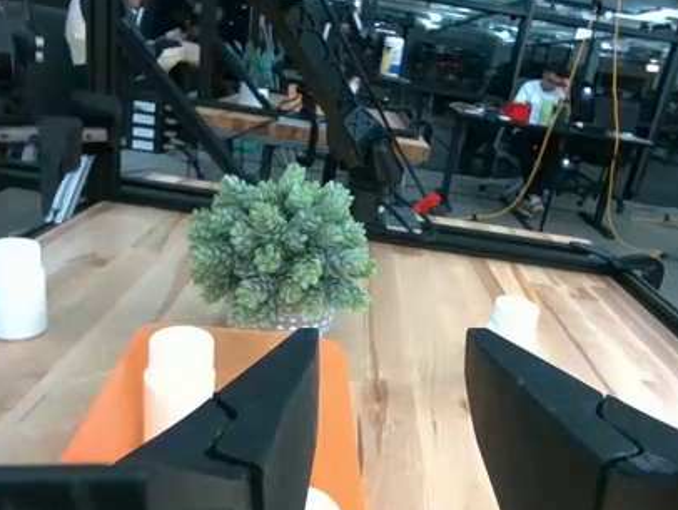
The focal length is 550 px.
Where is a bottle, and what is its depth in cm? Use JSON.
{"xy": [15, 278], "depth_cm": 39.4}
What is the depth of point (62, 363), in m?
0.396
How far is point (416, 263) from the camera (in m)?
0.708
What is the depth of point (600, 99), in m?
4.203
